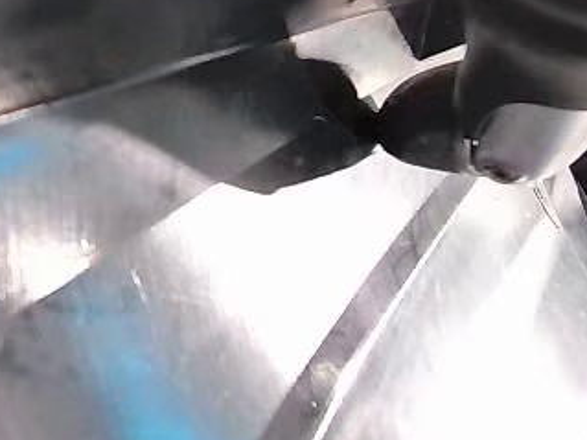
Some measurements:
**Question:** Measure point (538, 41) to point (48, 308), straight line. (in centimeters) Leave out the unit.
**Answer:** 8.9

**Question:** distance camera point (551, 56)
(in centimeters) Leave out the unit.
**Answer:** 9.3

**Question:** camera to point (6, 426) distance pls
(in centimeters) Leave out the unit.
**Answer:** 8.5

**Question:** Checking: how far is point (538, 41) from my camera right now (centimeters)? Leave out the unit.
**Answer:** 9.0

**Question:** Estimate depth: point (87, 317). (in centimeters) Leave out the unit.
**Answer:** 9.6

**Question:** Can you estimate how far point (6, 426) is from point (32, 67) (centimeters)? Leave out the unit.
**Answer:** 5.6

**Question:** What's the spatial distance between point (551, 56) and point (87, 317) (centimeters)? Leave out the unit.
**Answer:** 8.8

